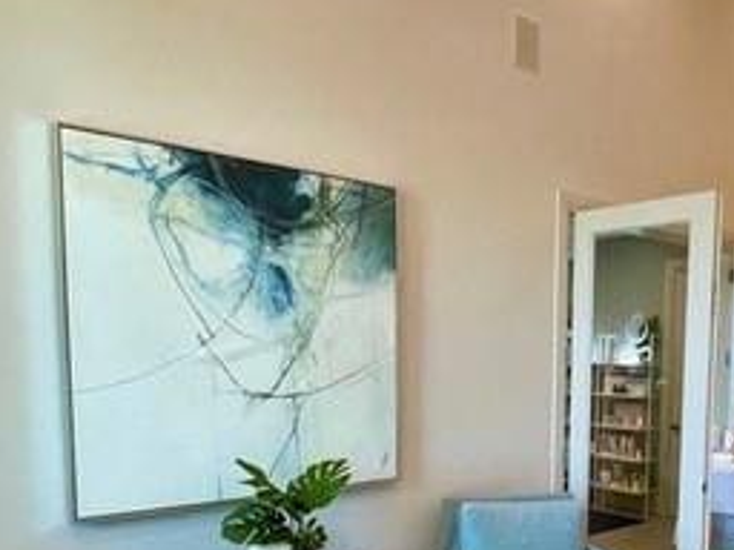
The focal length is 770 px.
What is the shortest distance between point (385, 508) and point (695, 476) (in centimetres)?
142

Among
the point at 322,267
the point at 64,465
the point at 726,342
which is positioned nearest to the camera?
the point at 64,465

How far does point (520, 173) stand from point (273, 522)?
7.12 feet

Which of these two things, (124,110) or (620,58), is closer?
(124,110)

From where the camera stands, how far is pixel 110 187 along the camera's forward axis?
2.84 m

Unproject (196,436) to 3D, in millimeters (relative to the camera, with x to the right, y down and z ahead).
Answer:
(-589, 606, 2882)

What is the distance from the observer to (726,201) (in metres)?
5.15

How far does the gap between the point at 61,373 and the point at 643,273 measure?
8.89 feet

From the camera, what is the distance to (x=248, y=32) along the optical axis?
325cm

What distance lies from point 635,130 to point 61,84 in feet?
10.0

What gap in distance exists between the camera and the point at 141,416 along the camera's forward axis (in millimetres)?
2791

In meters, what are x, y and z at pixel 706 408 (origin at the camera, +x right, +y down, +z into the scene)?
(1.51, 0.58, 3.15)

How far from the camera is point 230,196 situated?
3053 millimetres

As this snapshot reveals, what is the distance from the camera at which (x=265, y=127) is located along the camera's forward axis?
3.24 metres

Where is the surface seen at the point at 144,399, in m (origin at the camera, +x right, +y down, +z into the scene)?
(-0.73, 0.45, 2.80)

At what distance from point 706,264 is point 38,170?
2539 mm

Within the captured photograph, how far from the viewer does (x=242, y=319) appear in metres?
3.01

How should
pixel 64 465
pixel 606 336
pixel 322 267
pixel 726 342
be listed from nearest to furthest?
pixel 64 465 < pixel 322 267 < pixel 606 336 < pixel 726 342

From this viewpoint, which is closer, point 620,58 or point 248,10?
point 248,10

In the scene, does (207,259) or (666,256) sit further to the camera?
(666,256)

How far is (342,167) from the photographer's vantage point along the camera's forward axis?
3.40m

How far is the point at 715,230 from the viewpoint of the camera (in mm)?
3212

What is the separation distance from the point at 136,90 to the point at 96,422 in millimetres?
1134
